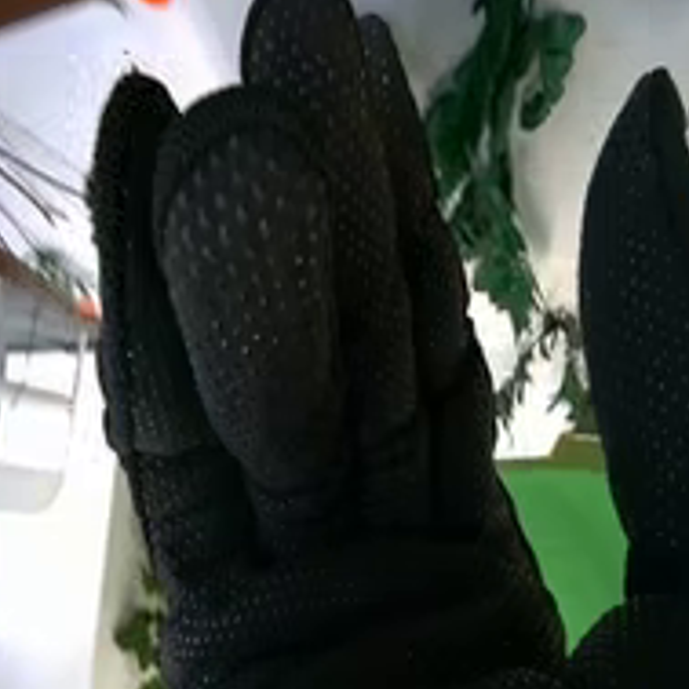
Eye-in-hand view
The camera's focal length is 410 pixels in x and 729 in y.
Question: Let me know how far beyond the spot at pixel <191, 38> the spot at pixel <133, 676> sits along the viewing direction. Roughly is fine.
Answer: ~259 cm

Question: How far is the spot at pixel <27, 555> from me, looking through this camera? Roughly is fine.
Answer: ~273 cm

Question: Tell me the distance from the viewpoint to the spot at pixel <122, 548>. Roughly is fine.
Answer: ~272 cm

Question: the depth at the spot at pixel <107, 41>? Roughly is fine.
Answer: ~13 cm

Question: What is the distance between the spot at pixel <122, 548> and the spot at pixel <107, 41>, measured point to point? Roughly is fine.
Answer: ~304 cm

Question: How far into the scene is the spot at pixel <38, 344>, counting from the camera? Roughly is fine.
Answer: ~299 cm

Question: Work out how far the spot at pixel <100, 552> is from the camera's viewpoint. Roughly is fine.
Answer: ~265 cm

